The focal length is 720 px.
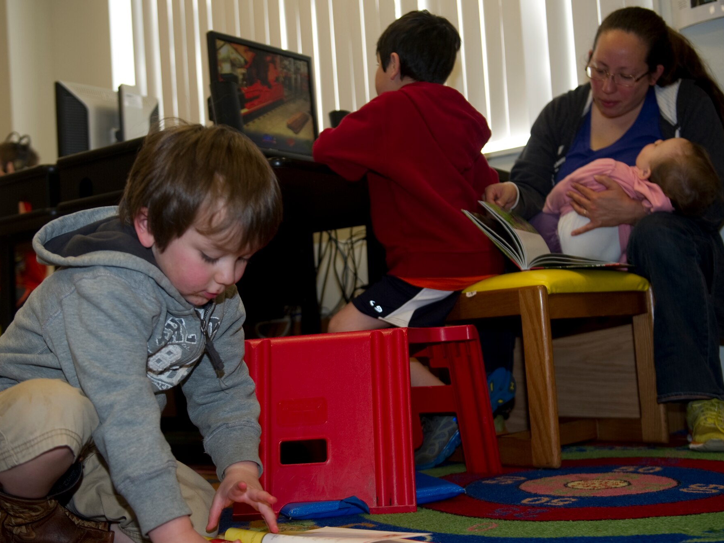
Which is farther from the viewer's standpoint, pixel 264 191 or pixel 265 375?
pixel 265 375

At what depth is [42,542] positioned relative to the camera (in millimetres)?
875

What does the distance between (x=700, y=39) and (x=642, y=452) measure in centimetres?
132

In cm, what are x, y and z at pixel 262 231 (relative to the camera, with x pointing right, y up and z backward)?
(-12, 5, -86)

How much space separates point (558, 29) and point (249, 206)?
2.00 meters

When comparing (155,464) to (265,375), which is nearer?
(155,464)

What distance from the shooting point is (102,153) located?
174 cm

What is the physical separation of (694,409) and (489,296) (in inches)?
21.0

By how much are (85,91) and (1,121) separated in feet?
6.50

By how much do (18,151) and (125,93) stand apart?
147 centimetres

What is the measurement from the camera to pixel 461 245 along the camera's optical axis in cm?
158

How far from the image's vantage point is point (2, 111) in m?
3.94

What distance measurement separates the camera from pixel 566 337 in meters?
1.97

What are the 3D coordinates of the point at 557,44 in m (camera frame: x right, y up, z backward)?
(0.69, 0.80, -2.50)

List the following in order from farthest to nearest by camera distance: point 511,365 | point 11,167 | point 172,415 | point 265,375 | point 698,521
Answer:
point 11,167, point 172,415, point 511,365, point 265,375, point 698,521

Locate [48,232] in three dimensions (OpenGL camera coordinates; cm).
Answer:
(-40, 5, -93)

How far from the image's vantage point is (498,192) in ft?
5.90

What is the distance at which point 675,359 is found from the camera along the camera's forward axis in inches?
62.1

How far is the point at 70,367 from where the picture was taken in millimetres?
848

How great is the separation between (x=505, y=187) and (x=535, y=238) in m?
0.24

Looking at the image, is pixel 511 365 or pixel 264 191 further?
pixel 511 365

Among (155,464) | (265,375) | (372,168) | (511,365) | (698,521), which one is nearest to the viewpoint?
(155,464)

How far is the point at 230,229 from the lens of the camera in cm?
83
